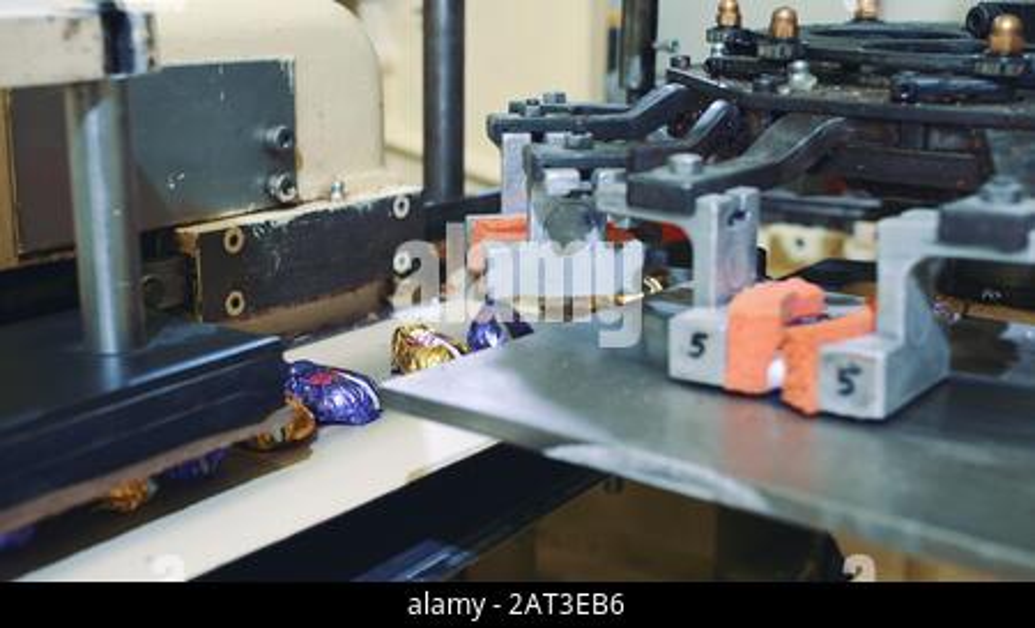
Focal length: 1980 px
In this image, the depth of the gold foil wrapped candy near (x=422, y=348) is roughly 817 millimetres.
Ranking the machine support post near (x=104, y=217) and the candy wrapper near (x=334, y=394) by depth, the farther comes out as the candy wrapper.
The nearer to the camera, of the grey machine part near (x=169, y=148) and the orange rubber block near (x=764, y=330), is the orange rubber block.
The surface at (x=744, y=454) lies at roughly 622 millimetres from the camera.
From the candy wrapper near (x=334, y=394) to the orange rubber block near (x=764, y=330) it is 209 millimetres.
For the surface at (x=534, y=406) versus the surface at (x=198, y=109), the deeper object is the surface at (x=198, y=109).
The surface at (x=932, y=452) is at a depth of 630 millimetres.
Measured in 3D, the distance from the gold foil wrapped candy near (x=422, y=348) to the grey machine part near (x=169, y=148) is 131 millimetres.
